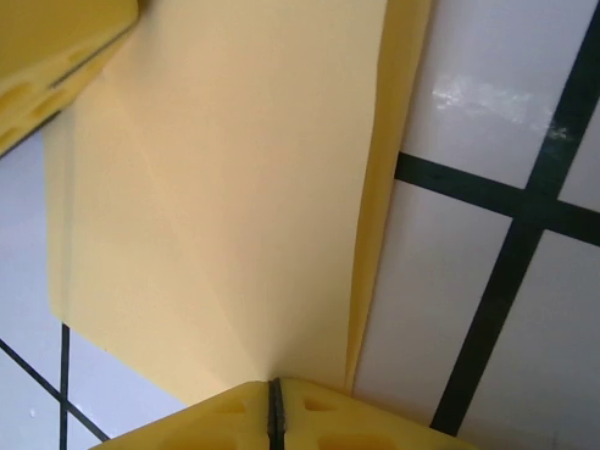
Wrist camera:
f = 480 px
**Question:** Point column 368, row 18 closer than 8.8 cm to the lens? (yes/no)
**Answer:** Yes.

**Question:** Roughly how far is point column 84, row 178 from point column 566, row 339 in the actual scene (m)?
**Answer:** About 0.104 m.

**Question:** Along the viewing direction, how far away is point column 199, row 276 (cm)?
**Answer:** About 9.9 cm.

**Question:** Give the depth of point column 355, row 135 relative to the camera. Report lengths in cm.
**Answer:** About 7.4 cm.

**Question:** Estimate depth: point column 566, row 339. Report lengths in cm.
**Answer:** About 6.5 cm.

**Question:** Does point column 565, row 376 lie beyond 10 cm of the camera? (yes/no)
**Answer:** No.

